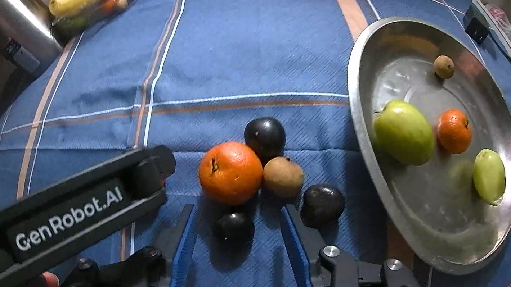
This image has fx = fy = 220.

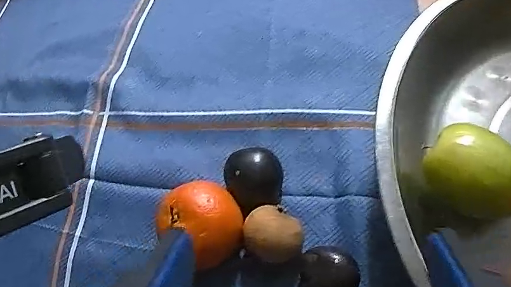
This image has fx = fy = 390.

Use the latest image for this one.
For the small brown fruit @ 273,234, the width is 0.025m.
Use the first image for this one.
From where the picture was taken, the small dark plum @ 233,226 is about 0.127m away.
